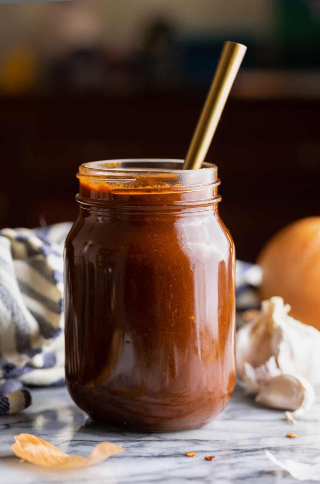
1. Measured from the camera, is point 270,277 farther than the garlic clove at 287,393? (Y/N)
Y
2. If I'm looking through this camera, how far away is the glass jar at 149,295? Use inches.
18.2 inches
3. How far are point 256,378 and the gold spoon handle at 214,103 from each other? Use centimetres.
14.6 centimetres
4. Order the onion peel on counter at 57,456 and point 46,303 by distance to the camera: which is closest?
the onion peel on counter at 57,456
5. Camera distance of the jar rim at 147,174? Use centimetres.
47.1 centimetres
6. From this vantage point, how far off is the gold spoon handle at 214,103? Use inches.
19.1 inches
